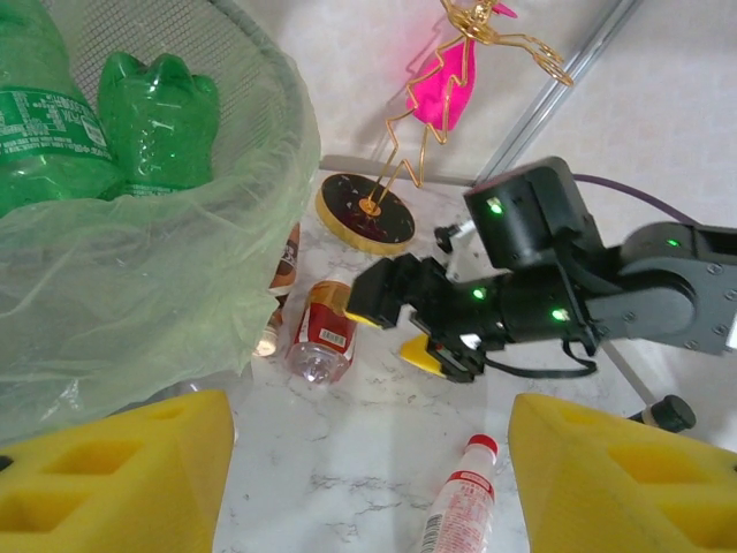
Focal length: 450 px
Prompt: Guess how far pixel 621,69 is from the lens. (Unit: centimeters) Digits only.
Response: 74.8

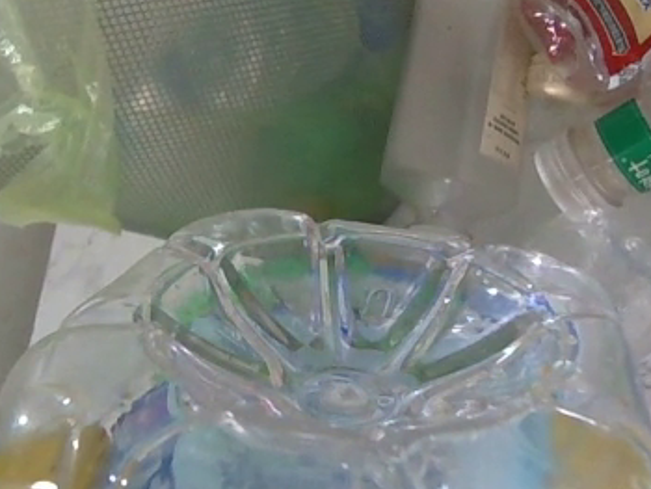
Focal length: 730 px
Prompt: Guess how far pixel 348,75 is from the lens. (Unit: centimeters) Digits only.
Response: 35.4

